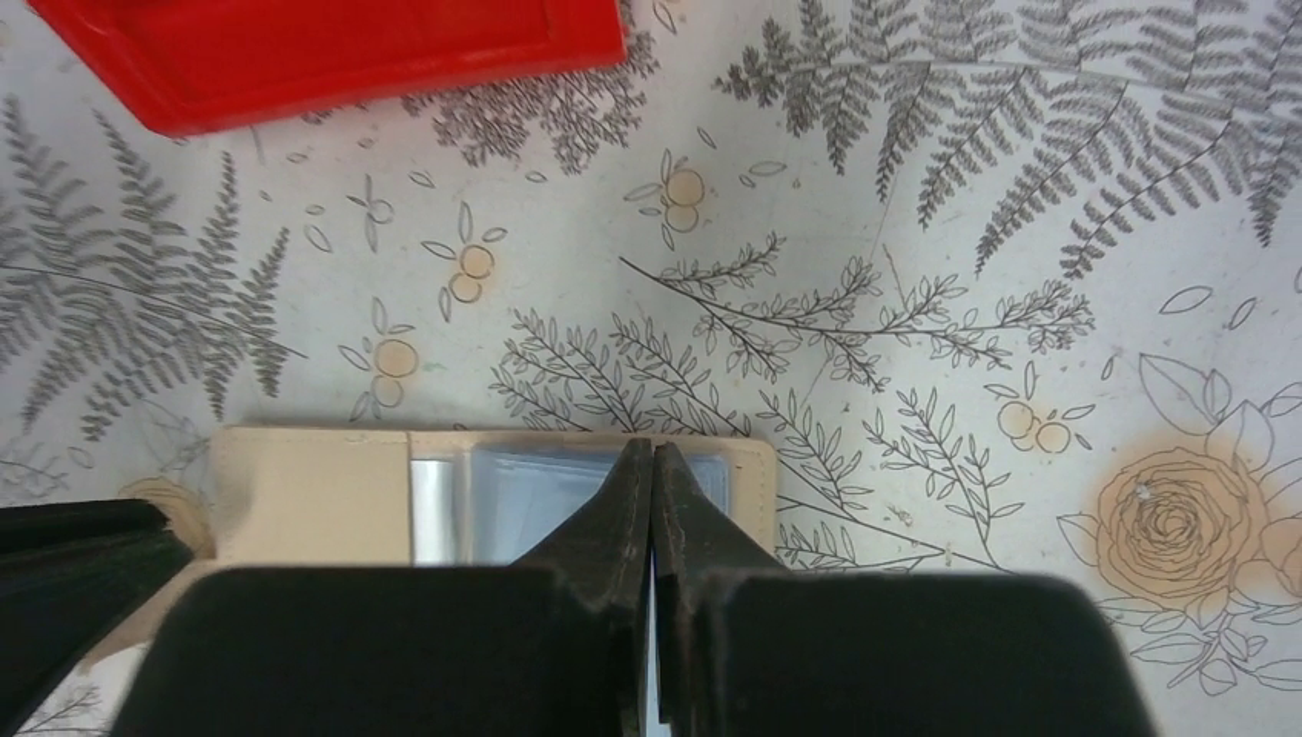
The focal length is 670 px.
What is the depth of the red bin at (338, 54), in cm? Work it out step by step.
Actual size ≈ 11.3 cm
Opposite edges: (89, 69), (598, 69)
Size in pixels = 598 - 89 = 509 px
Distance = focal length * actual size / size in pixels = 670 * 11.3 / 509 = 14.9 cm
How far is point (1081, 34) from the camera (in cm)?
16.2
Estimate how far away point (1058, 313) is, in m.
0.17
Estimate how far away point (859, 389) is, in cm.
17.6
